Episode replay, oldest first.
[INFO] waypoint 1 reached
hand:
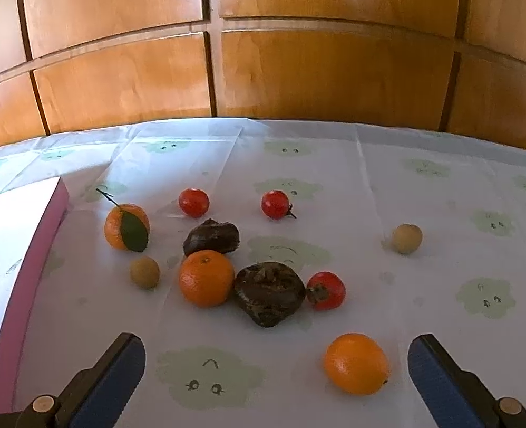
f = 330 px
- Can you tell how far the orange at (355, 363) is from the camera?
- 0.157 m
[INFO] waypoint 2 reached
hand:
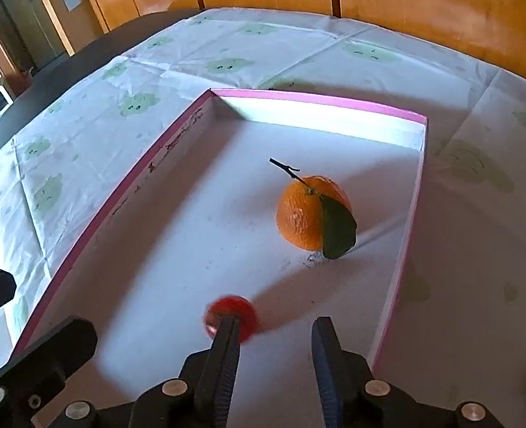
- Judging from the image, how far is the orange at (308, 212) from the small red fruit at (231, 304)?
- 0.060 m
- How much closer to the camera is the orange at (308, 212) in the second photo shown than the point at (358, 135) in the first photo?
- 0.280 m
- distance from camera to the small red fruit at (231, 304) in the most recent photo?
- 0.156 m
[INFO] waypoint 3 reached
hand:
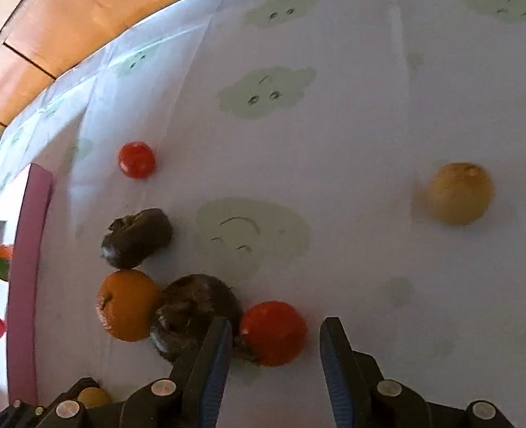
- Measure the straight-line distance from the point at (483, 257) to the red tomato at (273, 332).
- 0.092 m
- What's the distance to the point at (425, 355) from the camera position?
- 0.108 m
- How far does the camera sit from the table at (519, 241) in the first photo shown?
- 0.269 m
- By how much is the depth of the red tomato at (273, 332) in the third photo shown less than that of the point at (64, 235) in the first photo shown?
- 0.166 m
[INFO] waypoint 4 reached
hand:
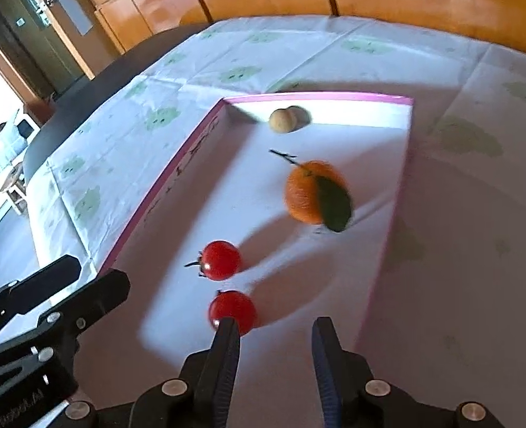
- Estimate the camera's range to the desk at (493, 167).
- 0.196 m
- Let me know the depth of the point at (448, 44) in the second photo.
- 0.340 m
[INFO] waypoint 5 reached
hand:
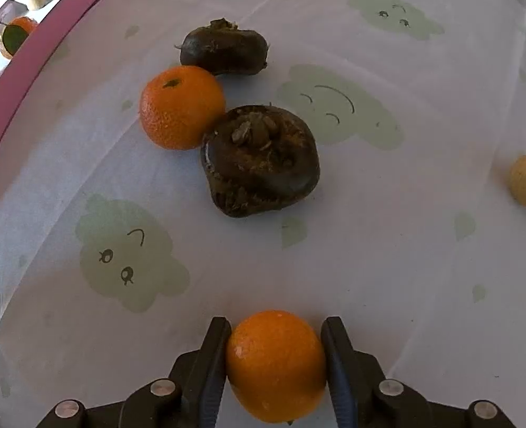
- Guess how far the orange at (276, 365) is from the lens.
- 0.092 m
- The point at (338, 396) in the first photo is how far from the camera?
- 0.165 m
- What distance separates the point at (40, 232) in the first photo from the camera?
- 0.250 m
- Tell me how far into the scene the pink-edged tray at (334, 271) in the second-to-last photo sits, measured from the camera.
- 0.190 m
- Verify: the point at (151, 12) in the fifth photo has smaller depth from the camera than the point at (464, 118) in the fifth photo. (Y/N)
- N
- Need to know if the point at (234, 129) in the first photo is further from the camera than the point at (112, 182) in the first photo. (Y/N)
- Y
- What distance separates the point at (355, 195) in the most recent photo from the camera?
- 0.134 m
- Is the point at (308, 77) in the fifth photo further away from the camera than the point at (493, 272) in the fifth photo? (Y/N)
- Y
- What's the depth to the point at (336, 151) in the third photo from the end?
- 0.159 m
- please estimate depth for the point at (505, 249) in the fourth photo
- 0.160 m
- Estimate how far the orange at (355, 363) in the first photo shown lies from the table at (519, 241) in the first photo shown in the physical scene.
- 0.258 m
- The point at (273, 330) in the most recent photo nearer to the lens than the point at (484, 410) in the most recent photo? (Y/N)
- N
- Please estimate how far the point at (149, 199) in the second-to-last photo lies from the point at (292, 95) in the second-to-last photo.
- 0.152 m
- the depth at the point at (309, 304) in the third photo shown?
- 0.138 m
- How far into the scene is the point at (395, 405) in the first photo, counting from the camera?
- 0.156 m
